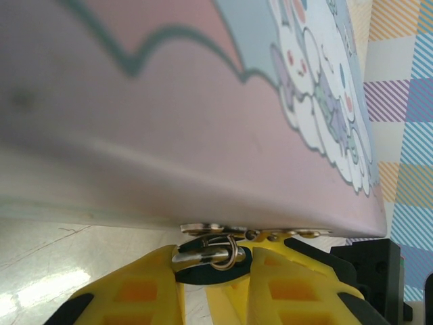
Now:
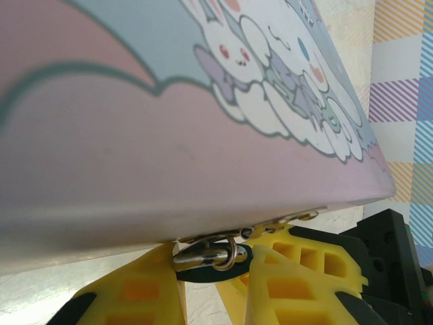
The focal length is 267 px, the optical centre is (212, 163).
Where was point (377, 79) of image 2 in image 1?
[369, 78]
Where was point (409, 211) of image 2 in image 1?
[393, 211]
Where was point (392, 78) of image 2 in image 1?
[384, 78]
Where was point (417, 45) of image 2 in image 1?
[410, 46]
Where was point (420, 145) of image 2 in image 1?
[407, 146]
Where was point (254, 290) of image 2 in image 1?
on the gripper
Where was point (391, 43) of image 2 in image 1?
[385, 43]
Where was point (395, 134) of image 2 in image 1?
[384, 134]
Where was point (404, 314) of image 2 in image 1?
out of view
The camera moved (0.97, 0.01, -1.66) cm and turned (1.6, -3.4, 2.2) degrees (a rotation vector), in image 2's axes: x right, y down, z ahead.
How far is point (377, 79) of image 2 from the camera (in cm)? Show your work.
In image 1: (369, 78)
Lens distortion: small
Without the rotation = (369, 78) rotated by (-1.6, 3.4, -2.2) degrees = (386, 77)
Disparity in x = 386 − 377 = 9 px, too small to triangulate
Depth by eye ≈ 59.9 cm
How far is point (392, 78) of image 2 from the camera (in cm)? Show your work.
In image 1: (384, 78)
Lens distortion: small
Without the rotation = (384, 78) rotated by (-1.6, 3.4, -2.2) degrees = (402, 76)
Disparity in x = 402 − 392 = 10 px
Pixels from centre = 402 − 212 = 190 px
Depth = (focal length × move right − pixels from centre × move ahead) ÷ disparity = (267 × 0.97 − 190 × (-1.66)) ÷ 10 = (258.99 − (-315.4)) ÷ 10 = 574.39 ÷ 10 = 57.4 cm
